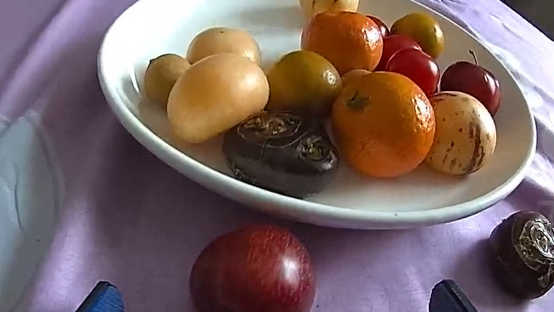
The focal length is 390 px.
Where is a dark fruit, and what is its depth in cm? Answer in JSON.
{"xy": [252, 276], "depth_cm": 10.9}
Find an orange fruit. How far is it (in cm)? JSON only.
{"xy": [381, 118], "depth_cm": 15.7}
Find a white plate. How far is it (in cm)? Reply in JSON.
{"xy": [256, 1], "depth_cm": 28.3}
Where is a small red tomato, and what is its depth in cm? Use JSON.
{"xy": [413, 64], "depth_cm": 18.0}
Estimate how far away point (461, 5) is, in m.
0.411
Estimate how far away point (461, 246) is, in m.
0.168
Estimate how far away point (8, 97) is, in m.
0.205
